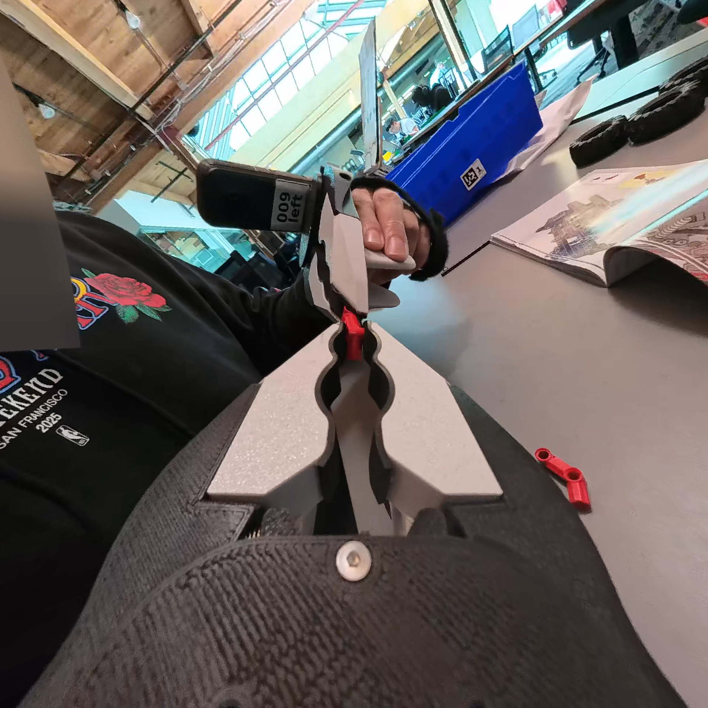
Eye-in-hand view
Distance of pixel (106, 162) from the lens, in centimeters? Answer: 412.0 cm.
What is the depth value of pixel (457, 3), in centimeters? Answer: 415.1 cm.
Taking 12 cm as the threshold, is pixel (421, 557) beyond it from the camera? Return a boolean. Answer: False
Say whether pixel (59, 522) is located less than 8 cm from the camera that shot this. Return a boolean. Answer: False
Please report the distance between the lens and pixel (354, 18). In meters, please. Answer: 4.778 m.
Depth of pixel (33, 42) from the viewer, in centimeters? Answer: 264.8 cm.
